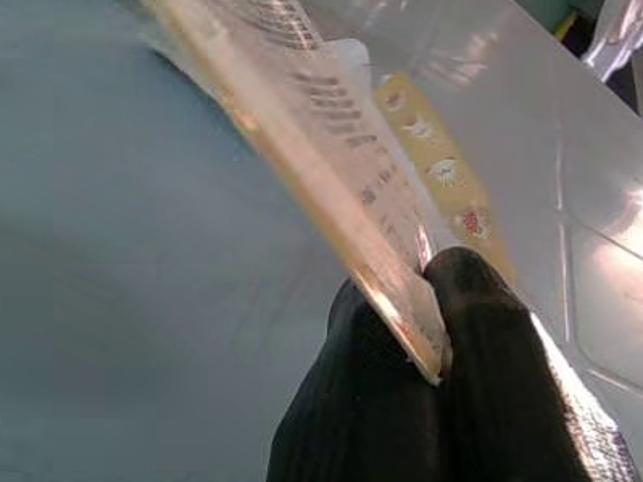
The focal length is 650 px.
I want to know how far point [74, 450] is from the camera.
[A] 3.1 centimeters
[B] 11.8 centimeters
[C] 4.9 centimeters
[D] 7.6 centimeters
B
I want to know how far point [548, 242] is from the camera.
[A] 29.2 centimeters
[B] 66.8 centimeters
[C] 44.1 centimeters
A
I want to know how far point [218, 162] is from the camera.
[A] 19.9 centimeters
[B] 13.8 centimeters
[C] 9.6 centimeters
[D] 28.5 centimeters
A
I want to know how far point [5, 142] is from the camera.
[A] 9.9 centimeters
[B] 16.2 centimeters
B
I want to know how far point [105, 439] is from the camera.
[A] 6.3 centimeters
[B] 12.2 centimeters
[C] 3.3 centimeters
B
